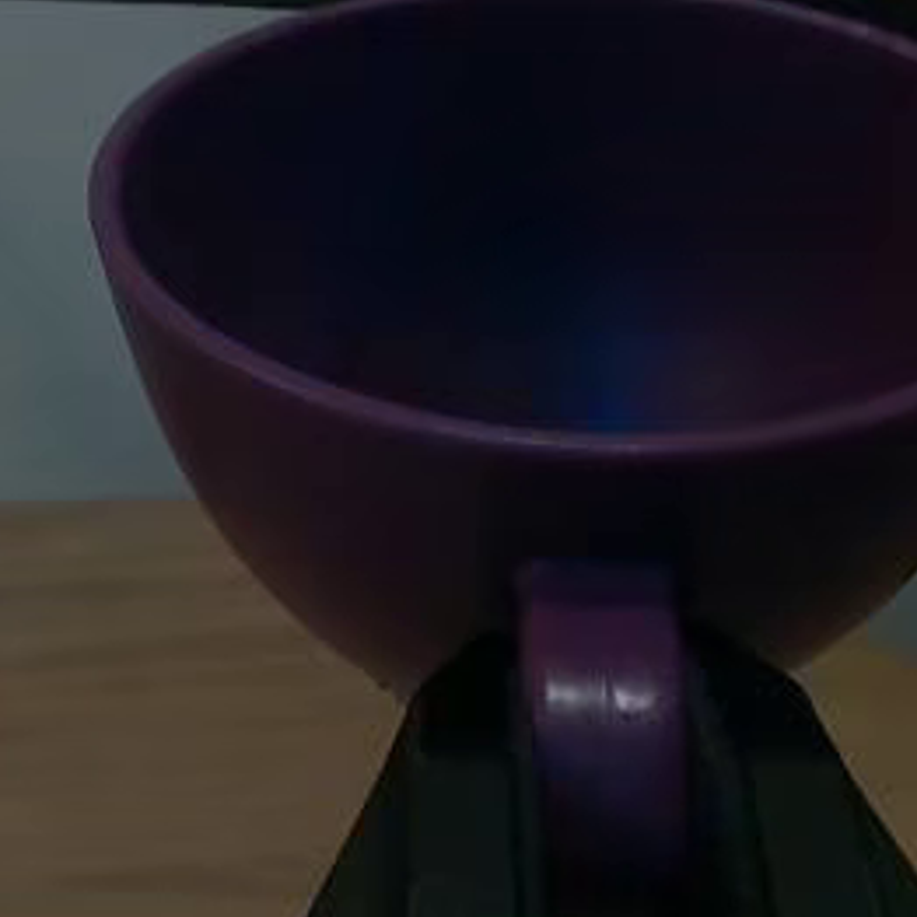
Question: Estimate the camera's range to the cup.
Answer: 18.3 cm

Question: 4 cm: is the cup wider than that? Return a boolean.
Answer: true

